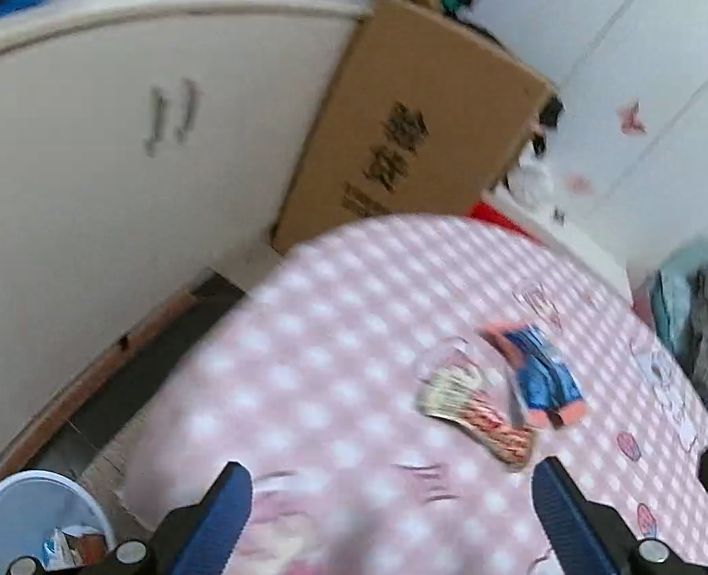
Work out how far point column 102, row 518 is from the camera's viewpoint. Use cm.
43.8 cm
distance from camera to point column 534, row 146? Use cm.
127.4 cm
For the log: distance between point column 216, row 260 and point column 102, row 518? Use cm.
75.4 cm
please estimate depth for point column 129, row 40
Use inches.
16.7 in
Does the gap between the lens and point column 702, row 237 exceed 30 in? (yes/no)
yes
